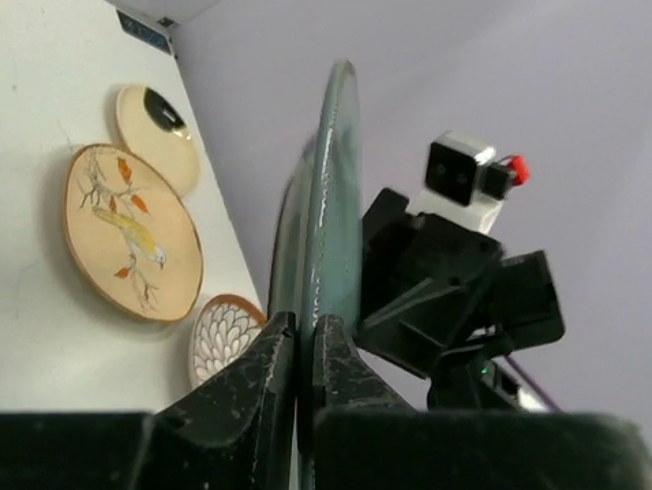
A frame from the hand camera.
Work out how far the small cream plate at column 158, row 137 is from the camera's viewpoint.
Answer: Approx. 27.4 inches.
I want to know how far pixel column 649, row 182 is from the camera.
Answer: Approx. 26.4 inches.
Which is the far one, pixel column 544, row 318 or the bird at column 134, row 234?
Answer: The bird at column 134, row 234.
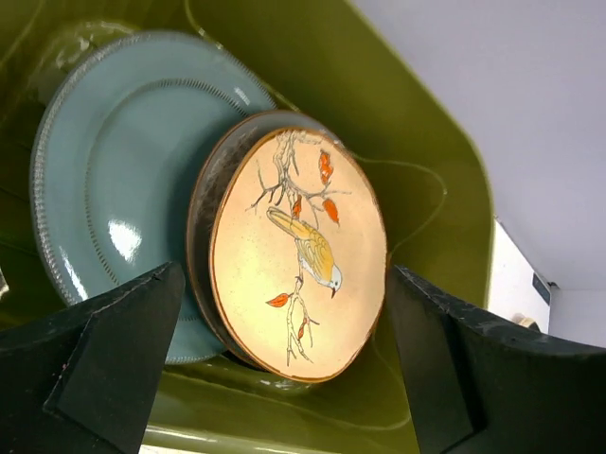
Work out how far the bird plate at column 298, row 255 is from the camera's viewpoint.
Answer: Approx. 11.6 inches.
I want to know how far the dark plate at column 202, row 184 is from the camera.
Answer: Approx. 9.8 inches.
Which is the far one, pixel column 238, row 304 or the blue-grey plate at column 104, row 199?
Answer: Pixel column 238, row 304.
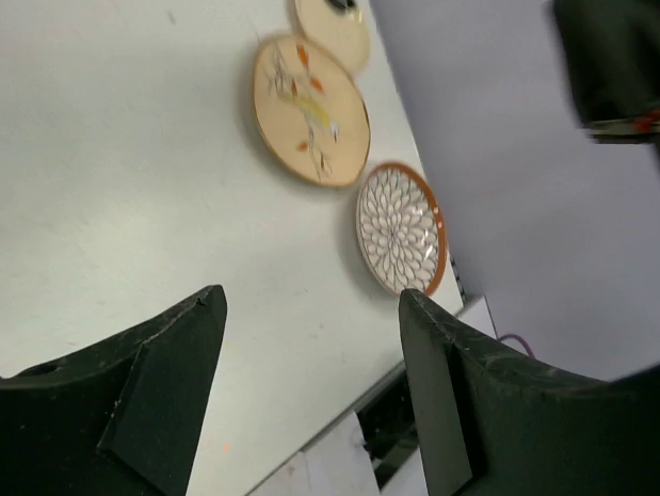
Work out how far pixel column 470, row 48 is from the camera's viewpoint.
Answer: Approx. 26.4 inches.
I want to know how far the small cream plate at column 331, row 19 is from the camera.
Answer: Approx. 23.8 inches.
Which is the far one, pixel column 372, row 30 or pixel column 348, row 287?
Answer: Pixel column 372, row 30.
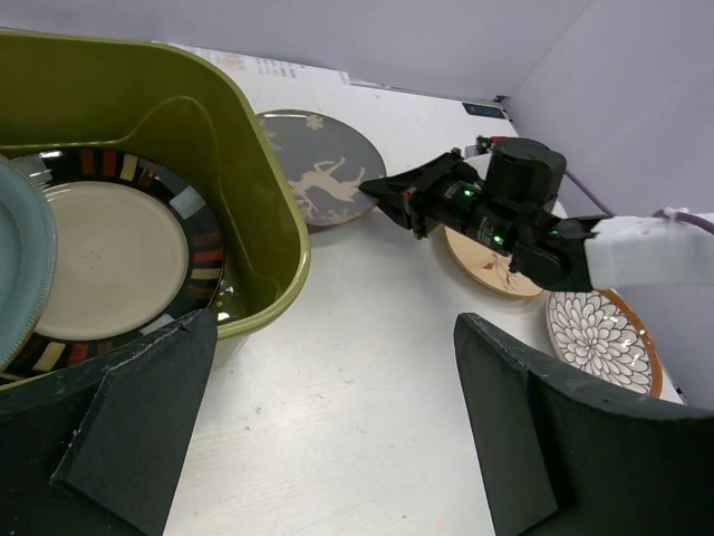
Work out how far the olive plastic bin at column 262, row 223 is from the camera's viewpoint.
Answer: Approx. 15.1 inches.
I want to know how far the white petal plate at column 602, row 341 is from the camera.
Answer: Approx. 25.8 inches.
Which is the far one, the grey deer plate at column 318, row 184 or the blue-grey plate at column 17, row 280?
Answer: The grey deer plate.
